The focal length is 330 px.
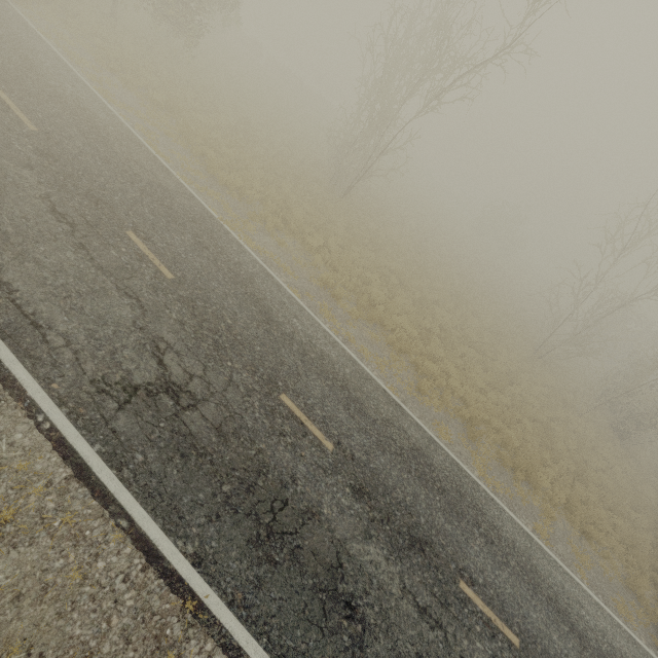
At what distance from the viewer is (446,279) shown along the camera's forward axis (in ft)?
79.9

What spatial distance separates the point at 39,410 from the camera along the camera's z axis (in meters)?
5.20

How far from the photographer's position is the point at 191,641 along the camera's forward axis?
15.0 feet

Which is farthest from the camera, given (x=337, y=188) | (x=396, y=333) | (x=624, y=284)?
(x=624, y=284)

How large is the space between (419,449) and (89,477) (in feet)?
26.2

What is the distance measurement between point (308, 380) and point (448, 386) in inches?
289

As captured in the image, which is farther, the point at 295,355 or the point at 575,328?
the point at 575,328

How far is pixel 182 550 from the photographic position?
199 inches

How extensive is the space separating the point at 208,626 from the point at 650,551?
62.0ft

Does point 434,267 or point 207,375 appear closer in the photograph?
point 207,375

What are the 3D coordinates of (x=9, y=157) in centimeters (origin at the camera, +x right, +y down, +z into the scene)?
(-770, -413, 794)

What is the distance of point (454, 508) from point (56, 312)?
34.1 feet

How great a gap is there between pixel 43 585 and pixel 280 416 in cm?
438

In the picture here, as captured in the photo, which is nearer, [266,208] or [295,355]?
[295,355]

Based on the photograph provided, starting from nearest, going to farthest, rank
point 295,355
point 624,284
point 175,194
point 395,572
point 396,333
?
point 395,572 → point 295,355 → point 175,194 → point 396,333 → point 624,284

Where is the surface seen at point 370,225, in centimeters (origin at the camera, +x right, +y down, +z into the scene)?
(267, -662, 2109)

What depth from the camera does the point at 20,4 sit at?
1370cm

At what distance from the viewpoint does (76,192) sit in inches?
332

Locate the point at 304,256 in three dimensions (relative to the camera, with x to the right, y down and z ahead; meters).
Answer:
(-1.02, -3.07, 13.95)

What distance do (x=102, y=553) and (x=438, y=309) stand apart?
16.9 metres
